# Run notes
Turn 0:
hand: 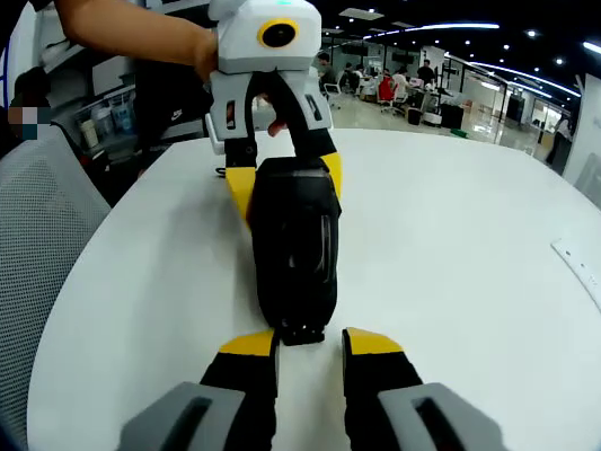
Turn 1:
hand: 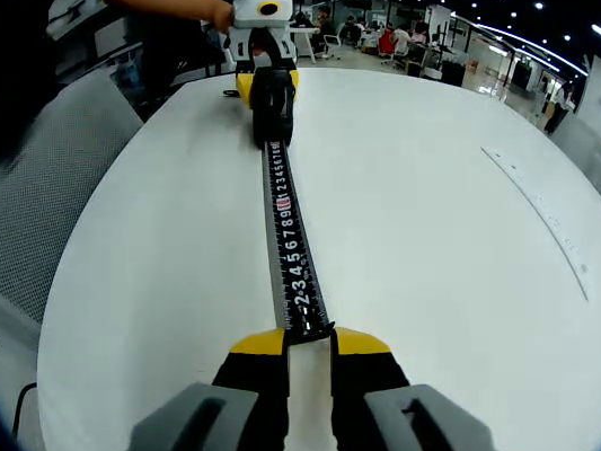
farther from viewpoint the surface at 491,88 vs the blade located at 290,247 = the surface at 491,88
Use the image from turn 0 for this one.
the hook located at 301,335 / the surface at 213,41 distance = 239 mm
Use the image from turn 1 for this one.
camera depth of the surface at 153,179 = 229 mm
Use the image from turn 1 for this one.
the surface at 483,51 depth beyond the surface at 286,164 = 2737 mm
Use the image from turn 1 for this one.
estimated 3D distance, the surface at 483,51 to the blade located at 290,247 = 6180 mm
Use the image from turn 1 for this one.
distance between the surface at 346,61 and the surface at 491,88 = 3058 mm
